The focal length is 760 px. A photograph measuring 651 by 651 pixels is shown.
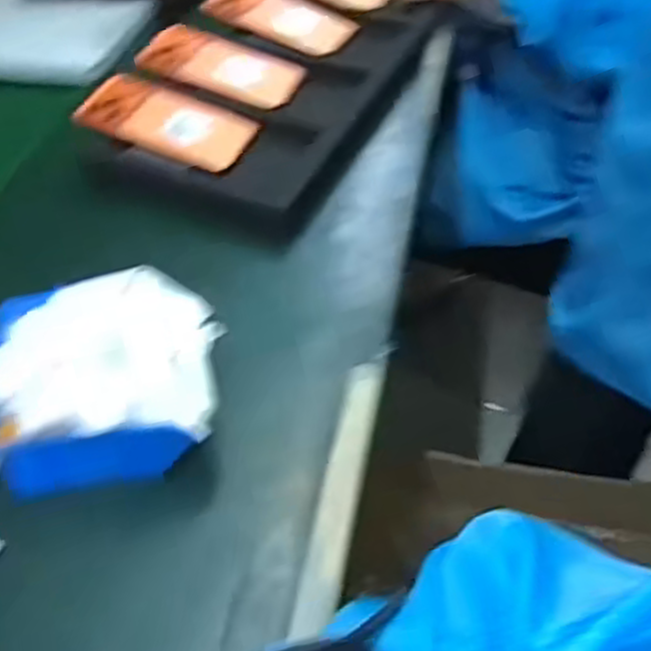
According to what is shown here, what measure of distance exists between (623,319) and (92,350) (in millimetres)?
412

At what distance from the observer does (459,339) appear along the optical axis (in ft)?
4.633

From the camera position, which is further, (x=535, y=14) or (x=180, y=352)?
(x=535, y=14)

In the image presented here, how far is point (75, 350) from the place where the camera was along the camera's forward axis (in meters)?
0.444

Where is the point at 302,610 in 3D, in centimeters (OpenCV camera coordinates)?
(-1.4, 15.9, 43.8)

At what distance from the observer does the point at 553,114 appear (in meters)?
0.953

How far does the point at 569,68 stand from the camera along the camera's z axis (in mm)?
773

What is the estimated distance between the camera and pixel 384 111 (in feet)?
2.393

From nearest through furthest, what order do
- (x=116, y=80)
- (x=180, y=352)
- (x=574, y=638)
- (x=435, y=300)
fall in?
(x=574, y=638), (x=180, y=352), (x=116, y=80), (x=435, y=300)

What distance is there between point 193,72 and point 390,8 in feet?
0.898

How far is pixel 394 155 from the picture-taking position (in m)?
0.701

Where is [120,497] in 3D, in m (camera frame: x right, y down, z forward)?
(-0.137, 0.114, 0.505)

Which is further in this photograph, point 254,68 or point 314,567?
point 254,68

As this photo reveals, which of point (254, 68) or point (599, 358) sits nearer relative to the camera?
point (599, 358)

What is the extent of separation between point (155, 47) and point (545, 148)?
494 mm

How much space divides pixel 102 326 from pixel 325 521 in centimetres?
18.2

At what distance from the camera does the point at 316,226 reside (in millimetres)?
649

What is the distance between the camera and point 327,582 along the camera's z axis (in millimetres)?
459

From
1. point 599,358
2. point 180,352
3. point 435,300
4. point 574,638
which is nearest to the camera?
point 574,638

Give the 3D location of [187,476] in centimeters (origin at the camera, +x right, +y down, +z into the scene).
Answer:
(-9.8, 10.6, 53.8)

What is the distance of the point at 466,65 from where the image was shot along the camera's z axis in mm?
1033

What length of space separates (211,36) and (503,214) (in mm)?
432

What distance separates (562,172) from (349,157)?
0.361m
